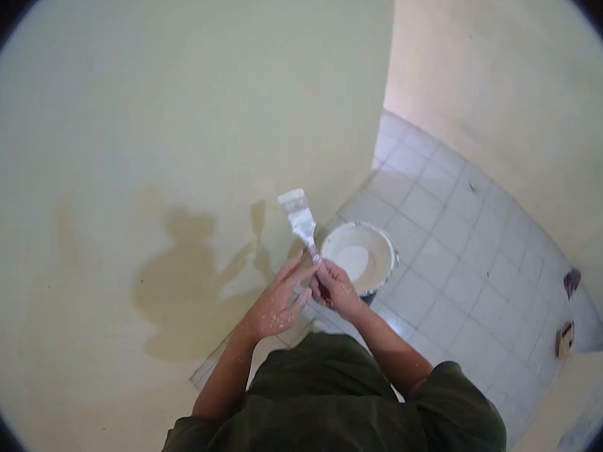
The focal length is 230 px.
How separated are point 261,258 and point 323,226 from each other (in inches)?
24.46

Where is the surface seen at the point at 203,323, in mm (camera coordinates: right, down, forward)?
(-397, 389, 819)

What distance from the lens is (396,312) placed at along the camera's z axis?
135.6cm

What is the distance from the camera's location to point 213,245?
28.11 inches

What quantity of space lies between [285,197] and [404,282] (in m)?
1.28

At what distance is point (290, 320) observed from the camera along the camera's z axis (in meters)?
0.36

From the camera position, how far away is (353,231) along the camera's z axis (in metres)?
0.95

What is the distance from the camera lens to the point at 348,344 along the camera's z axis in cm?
53.5

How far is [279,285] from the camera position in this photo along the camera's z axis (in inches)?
15.23

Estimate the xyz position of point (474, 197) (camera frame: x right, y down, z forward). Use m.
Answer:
(1.420, -0.252, 1.513)

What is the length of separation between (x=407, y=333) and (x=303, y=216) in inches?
50.88

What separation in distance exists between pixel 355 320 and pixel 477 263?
1.47 m

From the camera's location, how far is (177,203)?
0.53 m

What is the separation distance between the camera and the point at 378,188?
1711 millimetres

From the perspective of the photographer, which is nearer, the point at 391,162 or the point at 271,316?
the point at 271,316

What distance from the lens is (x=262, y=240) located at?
3.328 feet

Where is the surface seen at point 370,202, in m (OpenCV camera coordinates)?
(0.513, -0.174, 1.677)

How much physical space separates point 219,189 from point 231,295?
53.9 centimetres

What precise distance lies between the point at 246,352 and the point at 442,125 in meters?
2.17
